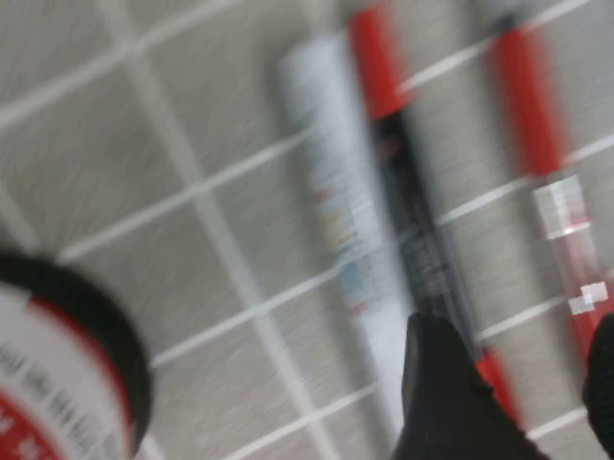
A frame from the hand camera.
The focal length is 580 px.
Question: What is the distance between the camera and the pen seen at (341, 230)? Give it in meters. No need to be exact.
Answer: Estimated at 0.15 m.

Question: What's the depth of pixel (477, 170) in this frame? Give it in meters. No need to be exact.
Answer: About 0.16 m.

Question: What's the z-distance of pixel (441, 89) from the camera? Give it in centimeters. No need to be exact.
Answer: Depth: 16 cm.

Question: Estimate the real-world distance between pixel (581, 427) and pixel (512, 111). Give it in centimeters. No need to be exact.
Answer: ~10 cm

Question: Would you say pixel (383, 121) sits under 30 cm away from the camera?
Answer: Yes.

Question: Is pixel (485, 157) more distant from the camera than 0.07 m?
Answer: Yes.

